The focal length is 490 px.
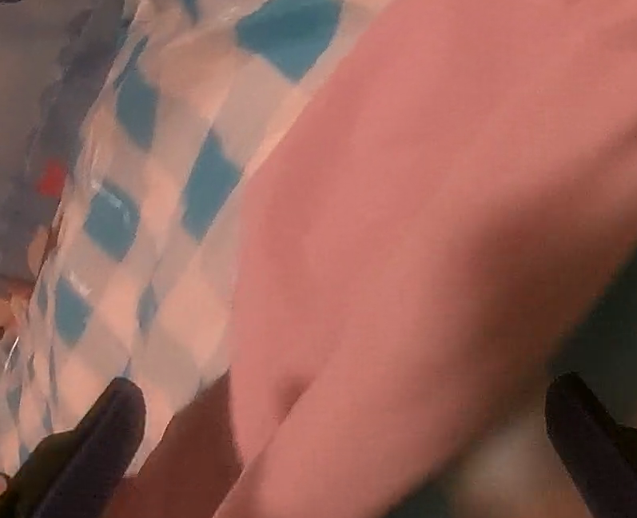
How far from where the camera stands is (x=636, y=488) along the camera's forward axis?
6.2 cm

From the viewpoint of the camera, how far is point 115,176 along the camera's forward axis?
38.4cm

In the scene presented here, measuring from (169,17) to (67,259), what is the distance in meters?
0.25

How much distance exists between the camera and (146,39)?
34.3 centimetres

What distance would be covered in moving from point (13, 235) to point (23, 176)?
109 millimetres

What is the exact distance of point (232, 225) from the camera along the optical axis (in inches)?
9.46

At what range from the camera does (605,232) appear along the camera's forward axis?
9.3 centimetres

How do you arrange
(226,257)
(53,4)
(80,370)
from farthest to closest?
(53,4) → (80,370) → (226,257)

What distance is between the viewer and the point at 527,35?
11.9 cm

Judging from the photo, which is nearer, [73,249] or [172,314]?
[172,314]

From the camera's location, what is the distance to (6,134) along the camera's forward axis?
24.62 inches

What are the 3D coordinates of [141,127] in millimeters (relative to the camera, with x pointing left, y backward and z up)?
(134, -347, 98)

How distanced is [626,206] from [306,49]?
167 mm

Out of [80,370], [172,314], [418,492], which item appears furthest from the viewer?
[80,370]

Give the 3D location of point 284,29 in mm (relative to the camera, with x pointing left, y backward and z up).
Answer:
(18, -229, 115)

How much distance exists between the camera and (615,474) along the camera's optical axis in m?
0.07

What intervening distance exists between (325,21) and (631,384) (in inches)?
7.55

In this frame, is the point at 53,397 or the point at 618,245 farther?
the point at 53,397

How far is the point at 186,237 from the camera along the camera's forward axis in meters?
0.28

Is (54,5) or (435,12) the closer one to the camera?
(435,12)

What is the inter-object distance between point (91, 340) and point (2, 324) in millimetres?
467

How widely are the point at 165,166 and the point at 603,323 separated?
0.932 ft

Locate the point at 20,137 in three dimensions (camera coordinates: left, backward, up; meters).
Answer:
(0.455, -0.638, 0.180)
